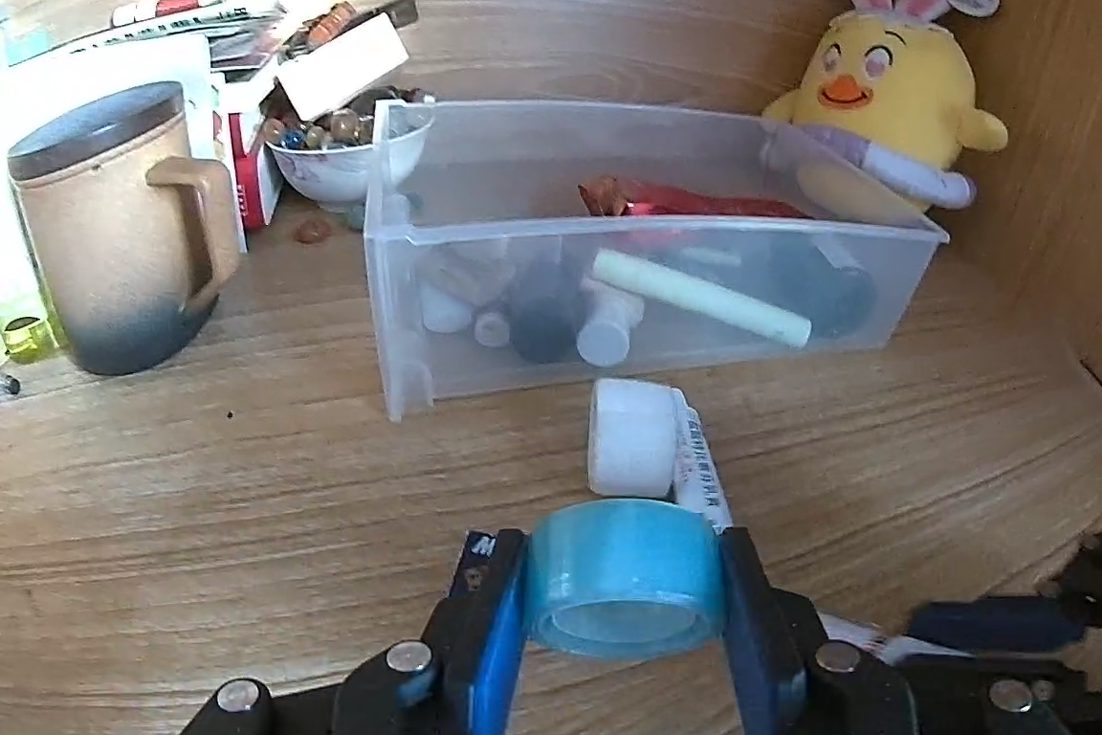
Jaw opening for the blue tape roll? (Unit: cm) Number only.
4
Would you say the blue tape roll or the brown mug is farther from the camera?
brown mug
